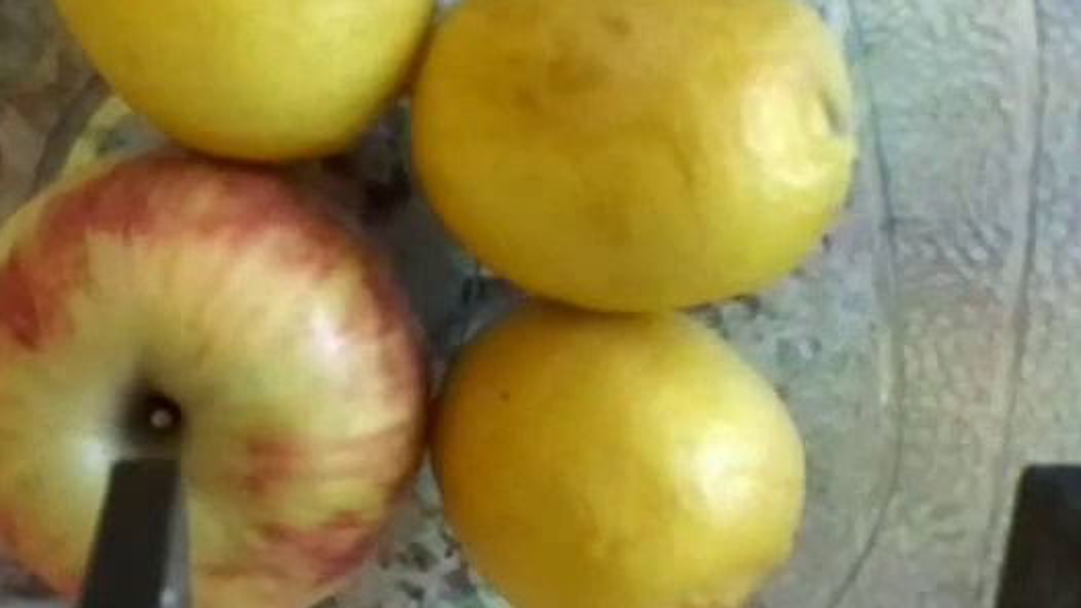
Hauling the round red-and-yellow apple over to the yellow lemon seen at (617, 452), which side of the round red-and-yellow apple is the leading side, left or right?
Right.

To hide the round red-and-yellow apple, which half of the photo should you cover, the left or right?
Left.

